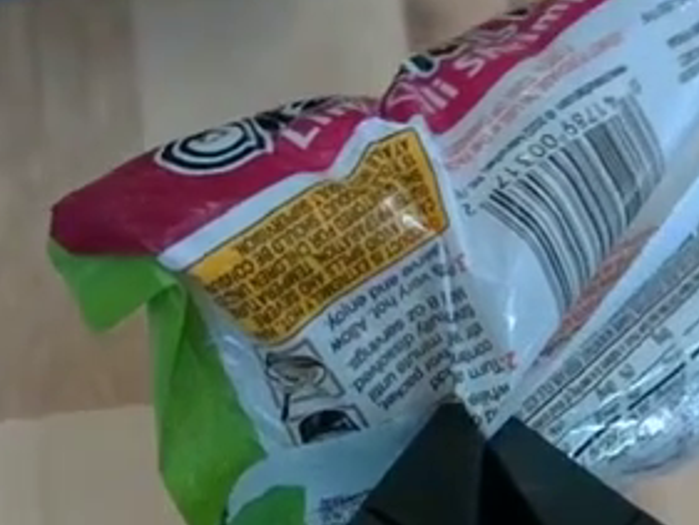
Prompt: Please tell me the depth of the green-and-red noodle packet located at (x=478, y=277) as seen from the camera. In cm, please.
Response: 10.4

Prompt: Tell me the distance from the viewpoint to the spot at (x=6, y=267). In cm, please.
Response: 21.2

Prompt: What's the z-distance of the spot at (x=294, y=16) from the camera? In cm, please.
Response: 25.9

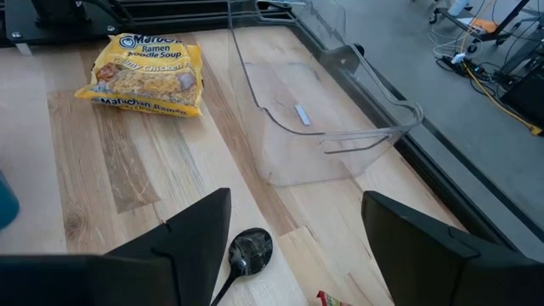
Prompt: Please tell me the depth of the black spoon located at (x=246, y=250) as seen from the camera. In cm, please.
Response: 26.1

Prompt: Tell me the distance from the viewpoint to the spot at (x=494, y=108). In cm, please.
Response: 227.1

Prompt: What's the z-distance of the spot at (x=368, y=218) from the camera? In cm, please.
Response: 10.0

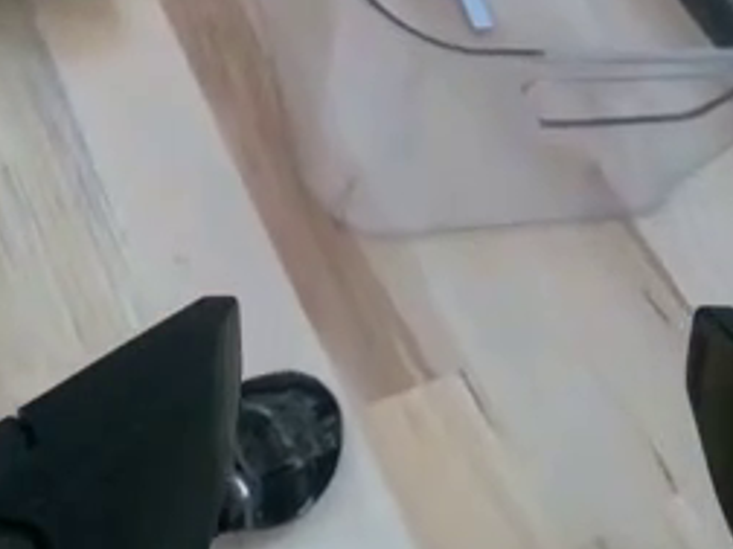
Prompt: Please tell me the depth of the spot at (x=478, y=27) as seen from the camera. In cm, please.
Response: 37.5

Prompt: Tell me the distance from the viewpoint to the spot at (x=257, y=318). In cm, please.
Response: 29.4

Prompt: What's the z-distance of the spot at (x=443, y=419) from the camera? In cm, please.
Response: 29.3

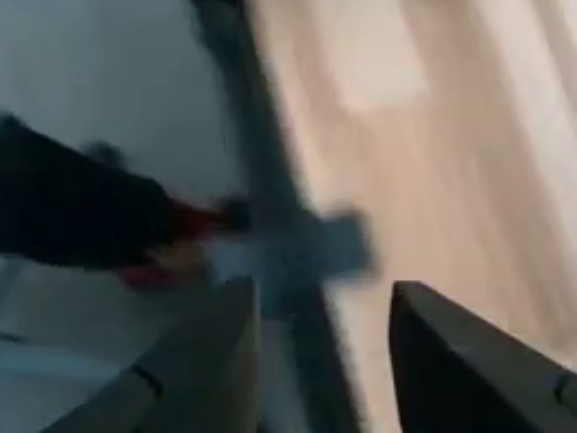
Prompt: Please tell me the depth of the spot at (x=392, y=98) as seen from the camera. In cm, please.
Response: 26.6

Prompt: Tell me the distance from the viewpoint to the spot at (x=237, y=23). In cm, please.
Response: 28.3

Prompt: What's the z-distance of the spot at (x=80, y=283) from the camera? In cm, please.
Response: 113.2

